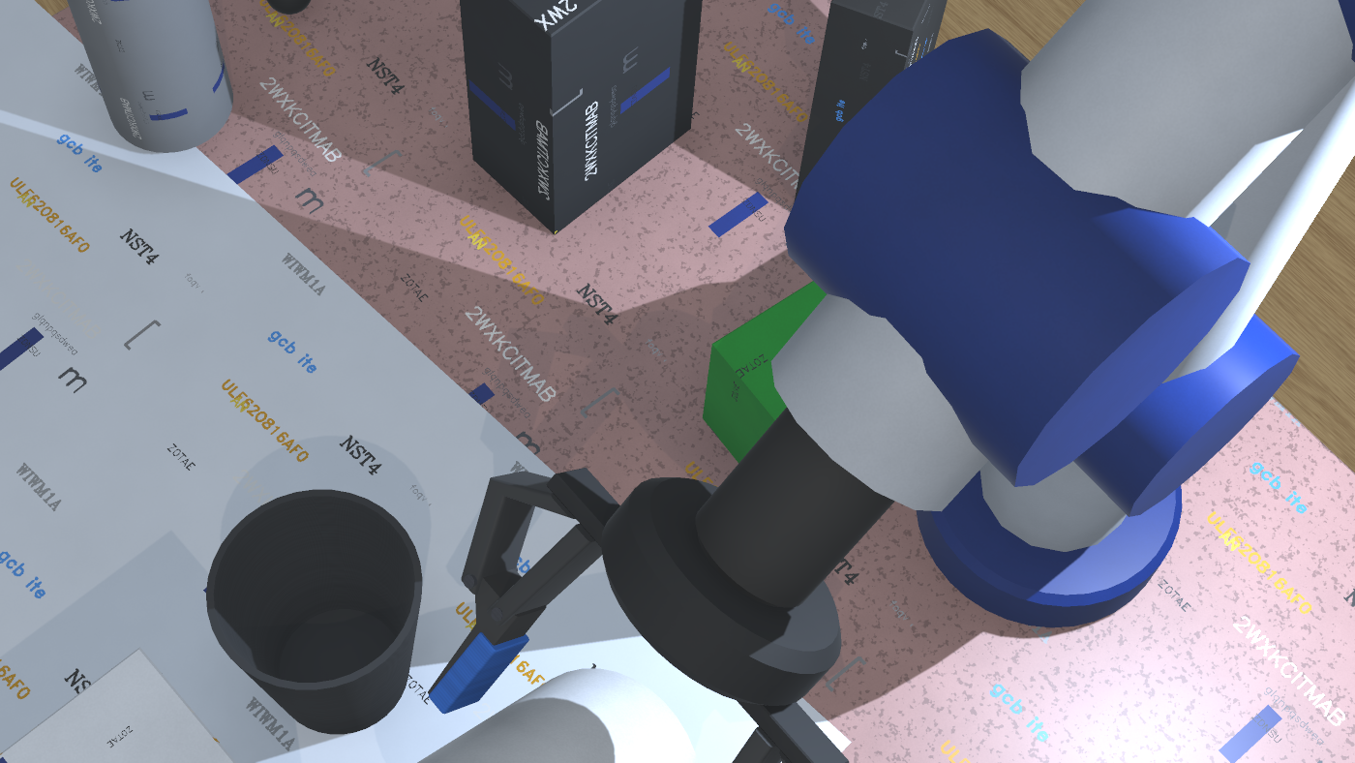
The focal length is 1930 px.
The segment joining the surface at (x=1117, y=557) and the surface at (x=57, y=2) has a length of 151.4 centimetres.
The segment joining the cup at (x=319, y=606) and the surface at (x=595, y=145) has a length of 25.5 centimetres.
The segment joining the surface at (x=650, y=74) and the surface at (x=966, y=20) has a length of 121.6 centimetres.
The segment joining the surface at (x=235, y=28) and the surface at (x=1038, y=497) has a length of 49.2 centimetres.
Checking the cup at (x=319, y=606) against the surface at (x=57, y=2), the farther from the camera turns out to be the surface at (x=57, y=2).
The depth of the surface at (x=235, y=28) is 101.9 centimetres.
